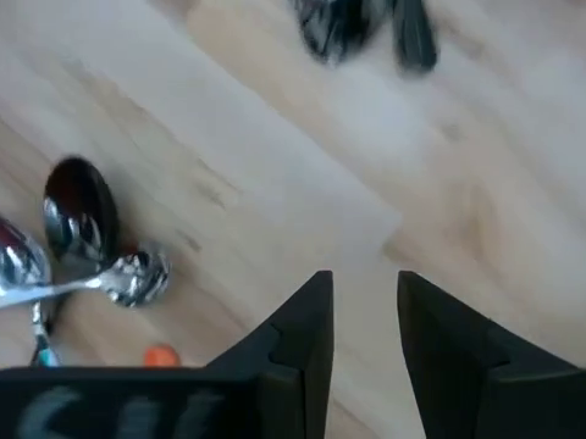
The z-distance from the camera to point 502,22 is 17.7 cm.
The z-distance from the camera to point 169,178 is 21.4 cm.
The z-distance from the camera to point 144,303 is 21.1 cm.
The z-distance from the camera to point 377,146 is 19.2 cm.
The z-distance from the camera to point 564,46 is 17.2 cm.
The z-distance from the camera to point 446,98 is 18.4 cm.
